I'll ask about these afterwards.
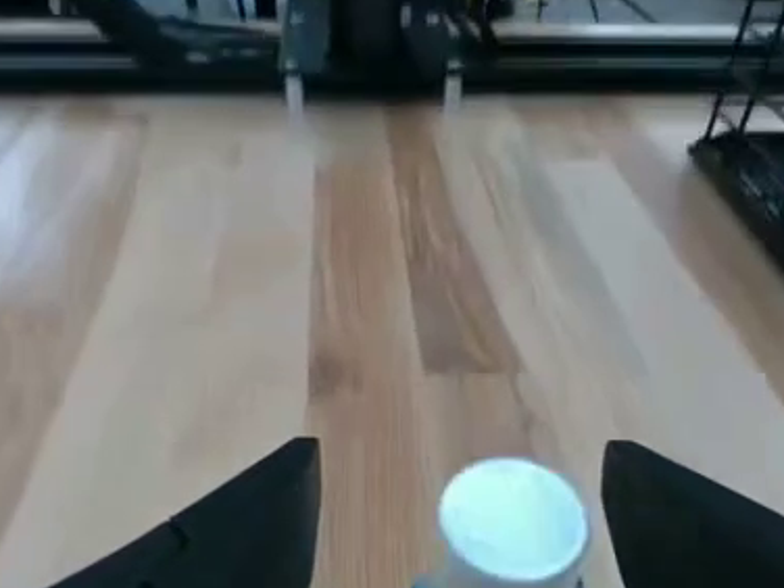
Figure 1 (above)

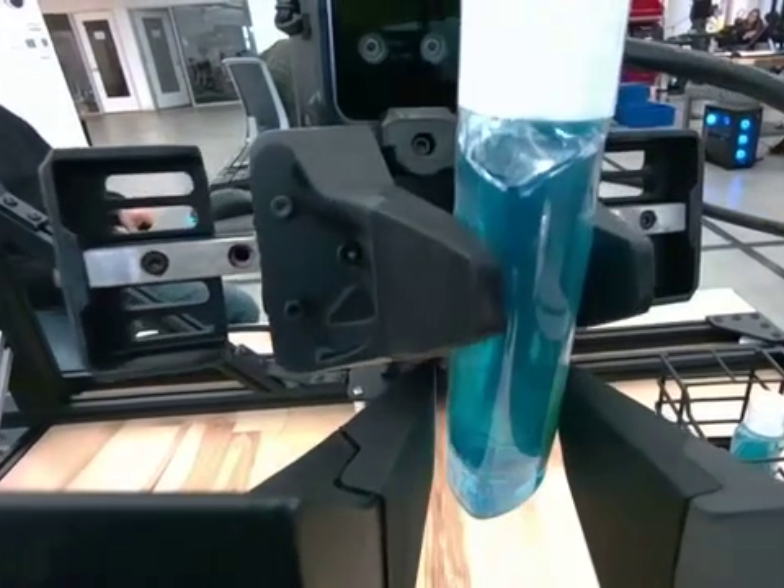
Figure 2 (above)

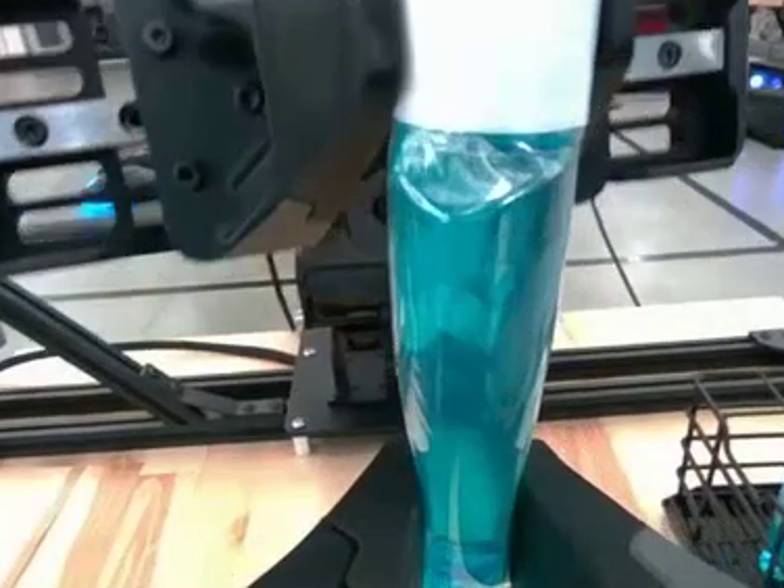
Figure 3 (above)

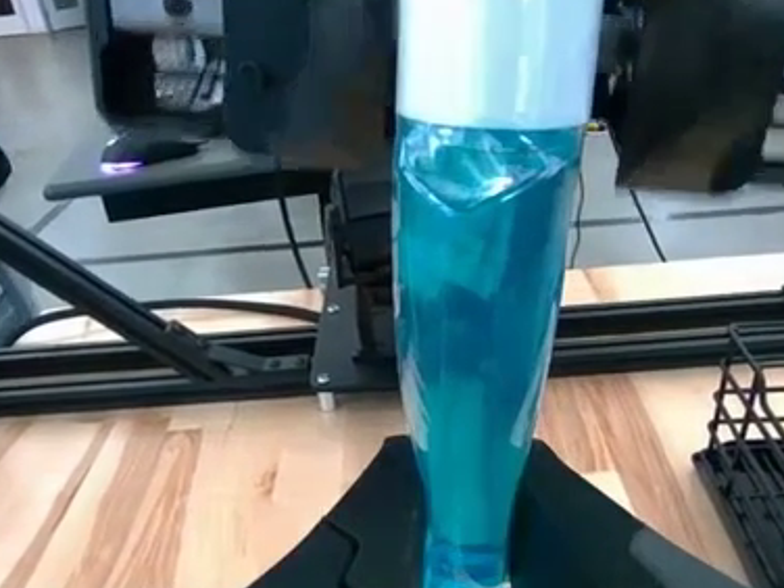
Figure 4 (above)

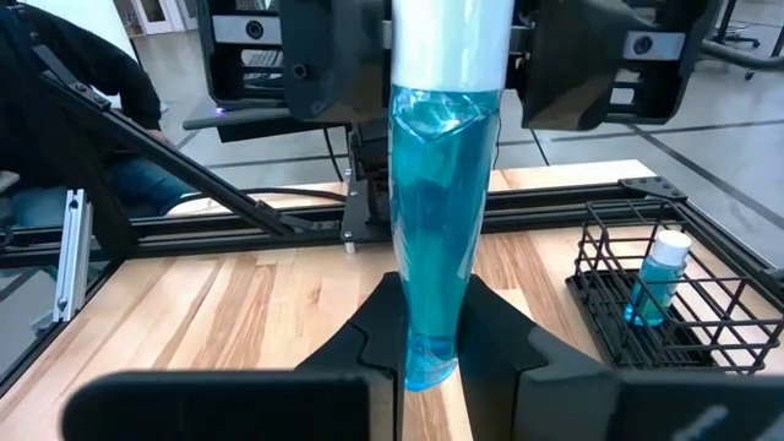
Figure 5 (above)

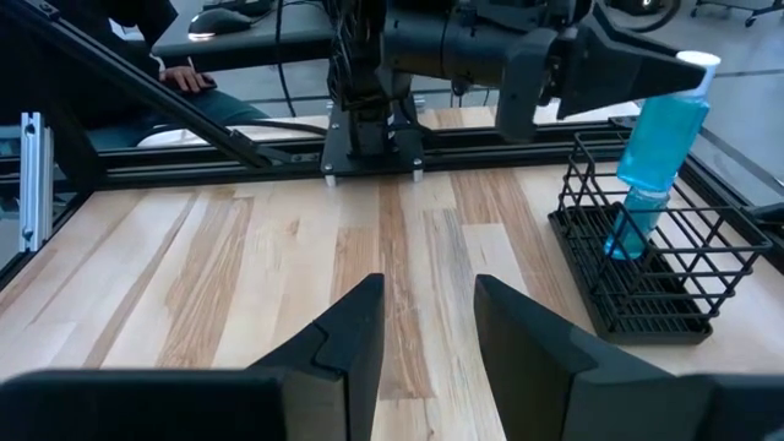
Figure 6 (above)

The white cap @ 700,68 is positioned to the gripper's right.
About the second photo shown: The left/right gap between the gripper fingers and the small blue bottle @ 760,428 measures 18 cm right.
